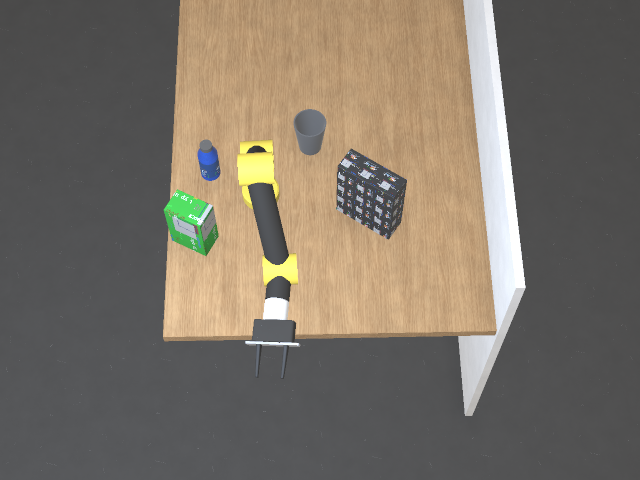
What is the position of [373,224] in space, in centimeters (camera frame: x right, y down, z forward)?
(12.8, -3.7, 253.2)

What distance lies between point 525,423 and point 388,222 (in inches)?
33.66

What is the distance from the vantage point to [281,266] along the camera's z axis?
231.2 cm

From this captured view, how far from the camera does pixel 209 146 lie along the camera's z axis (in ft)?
8.265

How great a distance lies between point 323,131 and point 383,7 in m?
0.499

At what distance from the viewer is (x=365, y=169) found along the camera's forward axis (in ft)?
7.875

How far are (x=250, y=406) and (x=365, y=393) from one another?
0.328 m

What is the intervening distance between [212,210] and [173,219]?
92mm

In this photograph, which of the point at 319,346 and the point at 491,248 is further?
the point at 319,346

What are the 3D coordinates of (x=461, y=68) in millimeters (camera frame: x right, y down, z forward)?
(370, -449, 2779)

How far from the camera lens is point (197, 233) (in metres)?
2.435

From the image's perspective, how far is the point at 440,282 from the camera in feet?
8.202

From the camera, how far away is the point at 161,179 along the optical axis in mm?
3335

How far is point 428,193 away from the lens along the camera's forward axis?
2609 millimetres

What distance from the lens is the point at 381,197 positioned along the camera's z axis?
2.399 metres

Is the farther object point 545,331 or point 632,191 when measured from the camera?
point 632,191

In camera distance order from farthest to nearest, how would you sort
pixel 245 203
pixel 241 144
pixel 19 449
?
1. pixel 19 449
2. pixel 245 203
3. pixel 241 144
